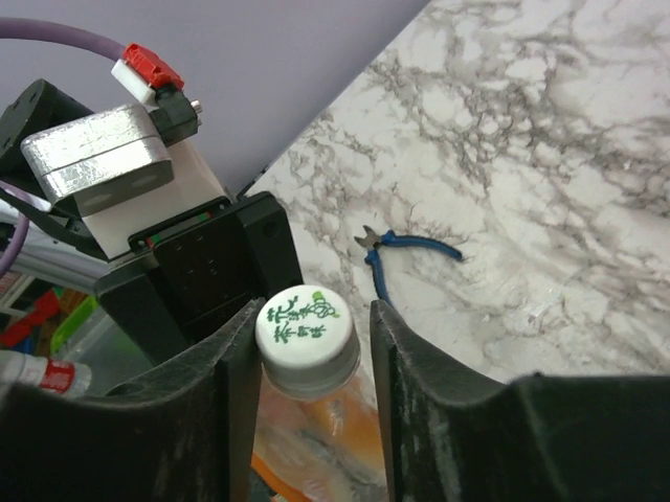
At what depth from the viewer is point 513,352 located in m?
0.427

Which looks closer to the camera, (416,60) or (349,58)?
(416,60)

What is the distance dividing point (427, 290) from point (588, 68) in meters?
0.344

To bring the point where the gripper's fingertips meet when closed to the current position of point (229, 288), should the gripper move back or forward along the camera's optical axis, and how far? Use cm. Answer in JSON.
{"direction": "forward", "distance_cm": 5.5}

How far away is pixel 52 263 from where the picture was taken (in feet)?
2.323

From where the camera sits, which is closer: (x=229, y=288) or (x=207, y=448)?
(x=207, y=448)

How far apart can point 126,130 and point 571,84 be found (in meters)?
0.551

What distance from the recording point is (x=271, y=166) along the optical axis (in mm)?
770

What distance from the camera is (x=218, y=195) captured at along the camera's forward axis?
195 mm

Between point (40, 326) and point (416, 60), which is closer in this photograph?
point (416, 60)

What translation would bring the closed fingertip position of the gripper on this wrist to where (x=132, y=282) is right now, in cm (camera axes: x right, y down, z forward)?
(-7.8, -0.8, 1.7)

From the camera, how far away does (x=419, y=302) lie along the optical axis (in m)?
0.506

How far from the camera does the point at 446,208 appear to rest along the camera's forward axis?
53.8 cm

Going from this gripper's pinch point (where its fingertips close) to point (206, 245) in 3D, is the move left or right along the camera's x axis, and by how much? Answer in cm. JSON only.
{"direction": "left", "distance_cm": 5.5}

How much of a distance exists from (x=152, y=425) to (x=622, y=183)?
51.5cm

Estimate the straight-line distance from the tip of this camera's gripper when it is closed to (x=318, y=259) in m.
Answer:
0.471

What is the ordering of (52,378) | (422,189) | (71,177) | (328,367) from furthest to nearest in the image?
(52,378) > (422,189) > (71,177) > (328,367)

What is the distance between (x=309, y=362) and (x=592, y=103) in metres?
0.535

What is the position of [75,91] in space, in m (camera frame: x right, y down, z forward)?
(-0.381, -0.236, 0.588)

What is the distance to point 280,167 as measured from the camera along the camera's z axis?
75.5 centimetres

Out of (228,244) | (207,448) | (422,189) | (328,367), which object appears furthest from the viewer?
(422,189)

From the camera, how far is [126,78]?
0.151m

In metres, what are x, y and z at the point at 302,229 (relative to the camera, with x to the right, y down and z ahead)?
(-0.058, -0.039, 0.662)

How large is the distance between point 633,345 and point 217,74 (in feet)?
2.211

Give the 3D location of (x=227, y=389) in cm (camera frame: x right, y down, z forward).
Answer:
(-2.2, 2.8, 8.3)

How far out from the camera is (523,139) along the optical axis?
0.518m

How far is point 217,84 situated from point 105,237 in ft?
1.903
